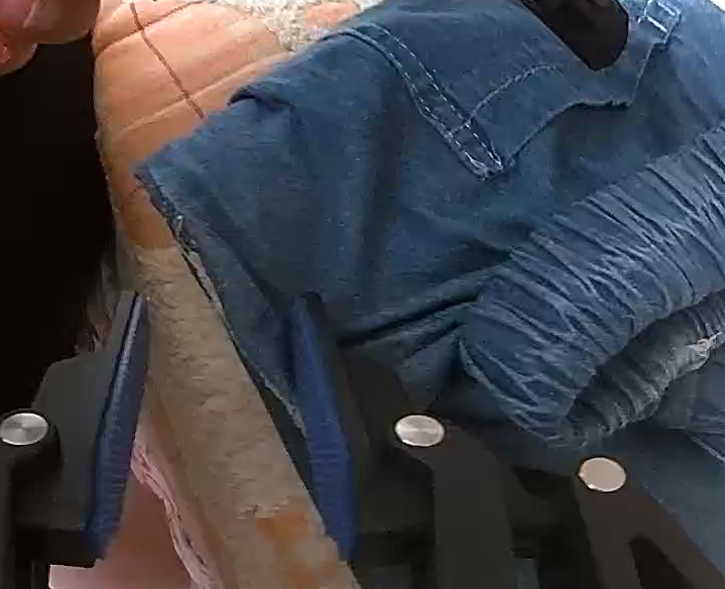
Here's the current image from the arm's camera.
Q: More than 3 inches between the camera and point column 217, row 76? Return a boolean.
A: true
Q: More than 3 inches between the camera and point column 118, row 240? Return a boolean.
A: true
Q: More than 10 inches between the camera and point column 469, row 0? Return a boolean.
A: false
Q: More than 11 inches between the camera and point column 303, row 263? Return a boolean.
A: false
